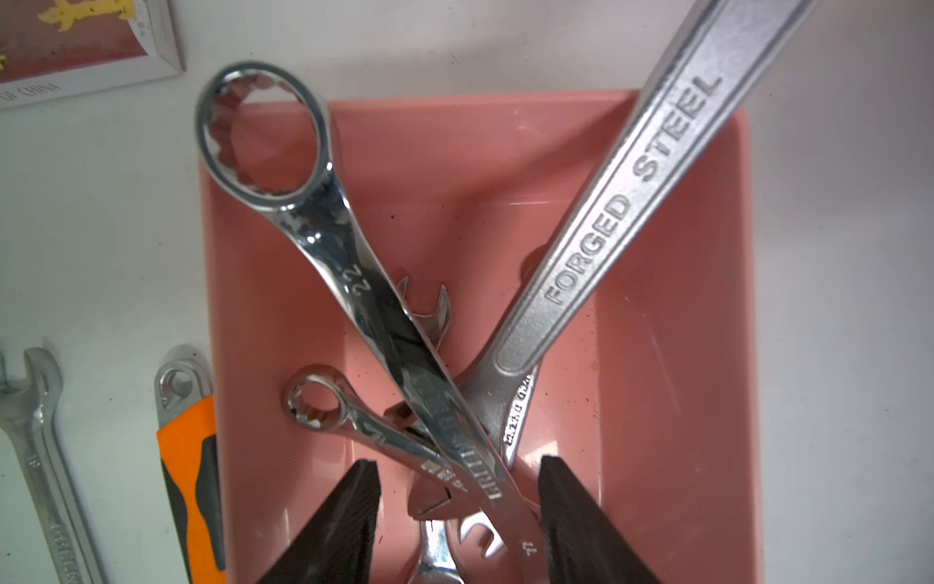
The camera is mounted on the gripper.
Query: Relative to the claw's center line in the wrist camera, how far up or down is the slim wrench seen at (x=309, y=211) (millimeters)? Digits only. Positive means down.
Result: -66
Query: Would the slim wrench seen at (x=309, y=211) remain out ahead of the end effector after it moves 47 mm forward? Write 1 for yes and 0 for no.
Result: 0
Query: Should you shift left or right to be lined up with the slim wrench seen at (x=309, y=211)?
Result: left
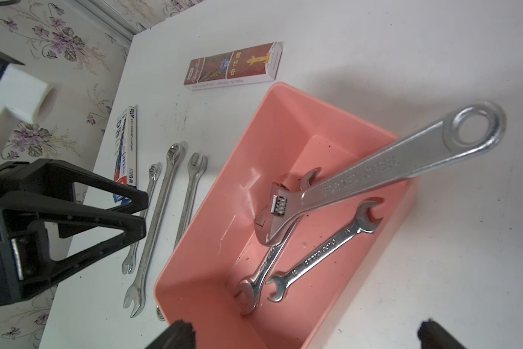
Query: Relative to the claw's center line in the wrist camera, how far up or down is the box seen at (x=243, y=66) (millimeters)? Digits only. Positive means down.
Result: -75
Query: Would the smaller wrench seen at (x=128, y=265) remain out ahead of the end effector after it moves 500 mm forward? Write 1 for yes and 0 for no.
Result: 0
Query: Should you shift left or right to be lined up with the larger wrench seen at (x=175, y=153)?
Result: left
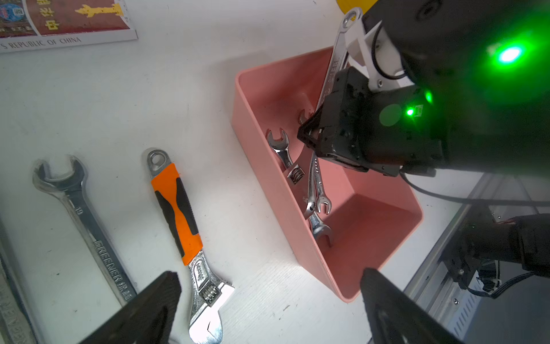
Query: Relative to the claw's center line in the wrist camera, how far up or down is the adjustable wrench seen at (x=212, y=290) (millimeters)? Digits only. Positive means down.
Result: +112
Query: Would the big wrench seen at (x=66, y=189) remain out ahead of the end effector after it moves 200 mm forward? Write 1 for yes and 0 for no.
Result: 0
Query: Should you shift left or right to be lined up with the adjustable wrench seen at (x=212, y=290)?
Result: left
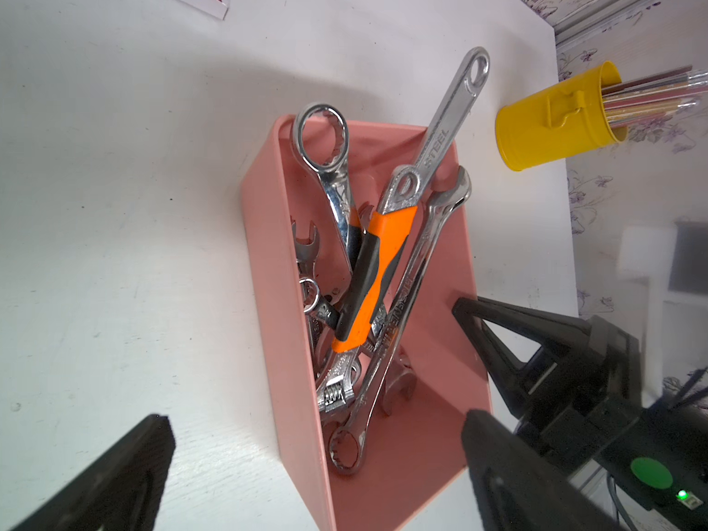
Query: Relative to the claw's center line in the wrist camera, how far up or down is the slim wrench seen at (x=445, y=201) (millimeters)? Digits only. Positive means down.
Result: -18
Query: Would the slim wrench seen at (x=445, y=201) remain out ahead of the end effector after it moves 400 mm forward? Write 1 for yes and 0 for no.
Result: 0
Query: Should you shift left or right to be lined up with the slim wrench seen at (x=445, y=201)?
Result: right
